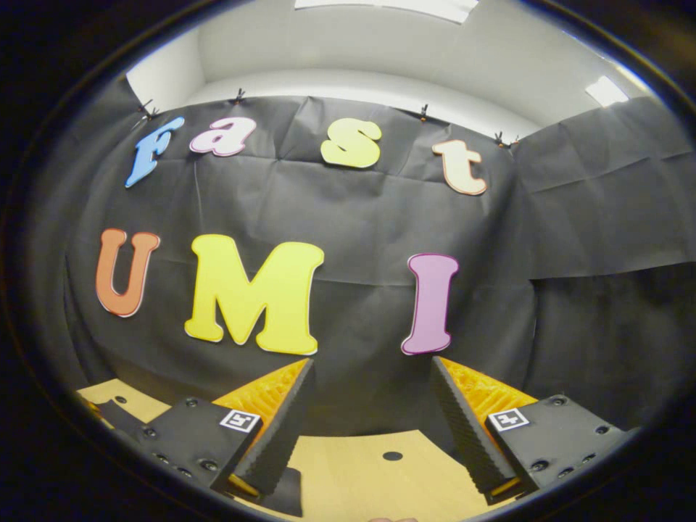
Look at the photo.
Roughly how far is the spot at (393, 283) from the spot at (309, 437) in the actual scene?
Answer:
Approximately 566 millimetres
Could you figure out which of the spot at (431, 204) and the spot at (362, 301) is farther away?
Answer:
The spot at (431, 204)
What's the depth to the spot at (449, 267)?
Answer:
Approximately 597 millimetres
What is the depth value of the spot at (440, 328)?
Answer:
Approximately 561 millimetres
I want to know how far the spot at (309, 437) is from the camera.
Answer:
Approximately 471 millimetres
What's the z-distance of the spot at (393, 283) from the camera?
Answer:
Approximately 560 millimetres
